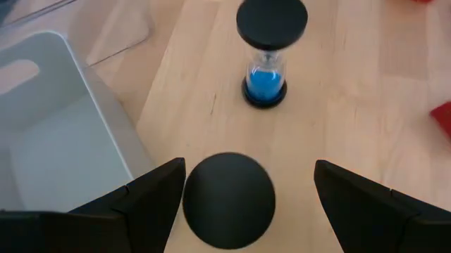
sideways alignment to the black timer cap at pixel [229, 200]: 0.9 centimetres to the left
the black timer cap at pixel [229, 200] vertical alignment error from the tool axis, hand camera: 1.5 centimetres down
